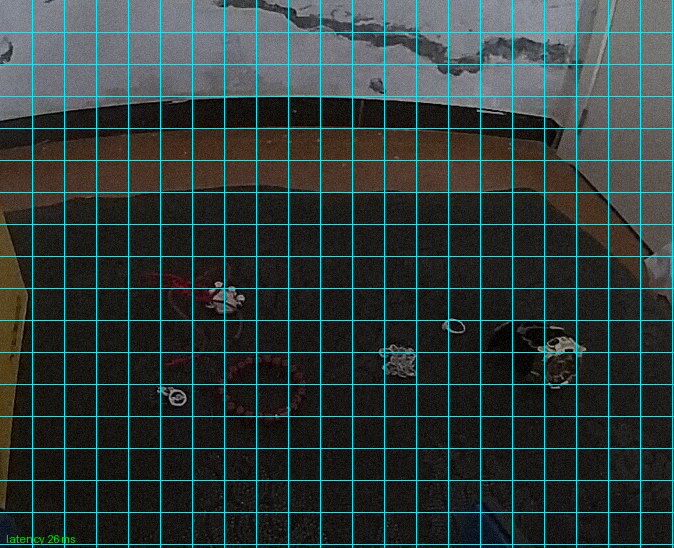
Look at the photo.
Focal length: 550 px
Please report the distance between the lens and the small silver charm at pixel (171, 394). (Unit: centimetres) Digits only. 38.1
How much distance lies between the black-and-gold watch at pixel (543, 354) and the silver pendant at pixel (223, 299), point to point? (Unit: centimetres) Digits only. 27.6
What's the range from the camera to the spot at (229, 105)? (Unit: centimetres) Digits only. 167.1
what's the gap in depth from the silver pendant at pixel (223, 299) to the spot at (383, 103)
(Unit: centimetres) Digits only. 133.5
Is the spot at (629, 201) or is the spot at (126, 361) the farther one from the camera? spot at (629, 201)
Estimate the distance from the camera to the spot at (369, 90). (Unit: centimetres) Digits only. 176.6
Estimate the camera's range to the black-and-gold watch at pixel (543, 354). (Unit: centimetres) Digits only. 42.9
